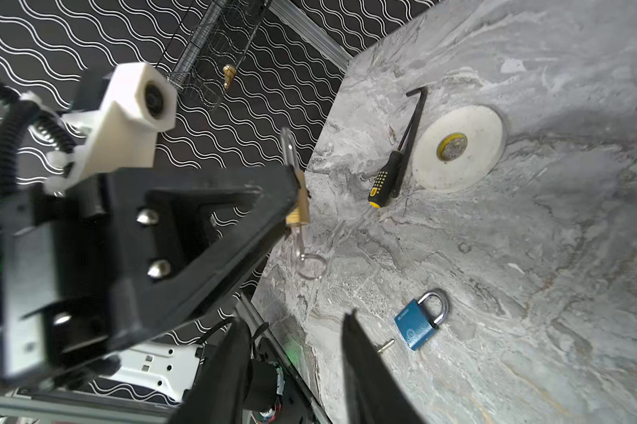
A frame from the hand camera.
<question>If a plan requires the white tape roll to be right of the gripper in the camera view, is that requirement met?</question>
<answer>yes</answer>
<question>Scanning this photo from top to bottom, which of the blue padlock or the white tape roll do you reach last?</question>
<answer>the blue padlock</answer>
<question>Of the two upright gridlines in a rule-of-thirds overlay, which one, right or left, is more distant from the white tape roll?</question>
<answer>left</answer>
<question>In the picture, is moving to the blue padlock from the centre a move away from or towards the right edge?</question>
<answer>towards</answer>
